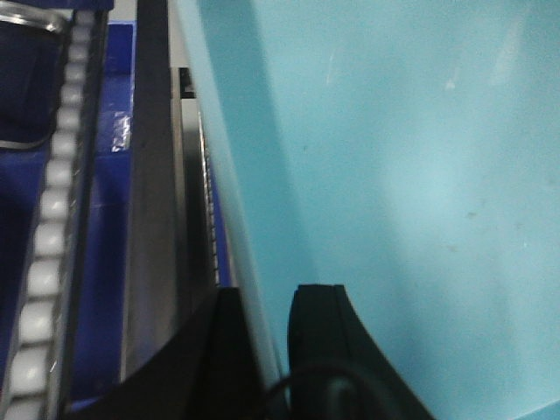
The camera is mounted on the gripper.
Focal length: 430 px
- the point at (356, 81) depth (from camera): 20.0 cm.
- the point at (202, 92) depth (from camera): 13.0 cm.
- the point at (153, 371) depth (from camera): 7.5 cm.
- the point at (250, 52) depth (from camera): 19.4 cm.
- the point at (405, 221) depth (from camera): 19.5 cm.
